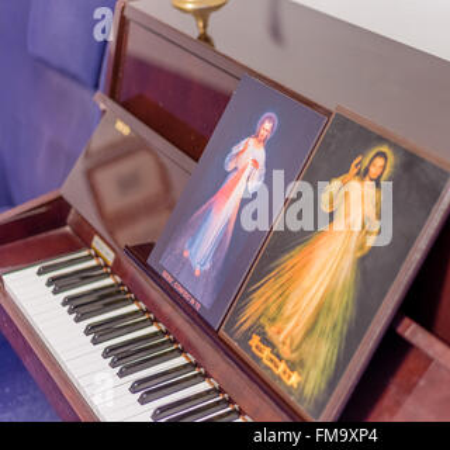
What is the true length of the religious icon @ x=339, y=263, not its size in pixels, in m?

0.34

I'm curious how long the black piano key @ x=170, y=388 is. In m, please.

0.09

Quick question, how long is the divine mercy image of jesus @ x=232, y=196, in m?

0.31

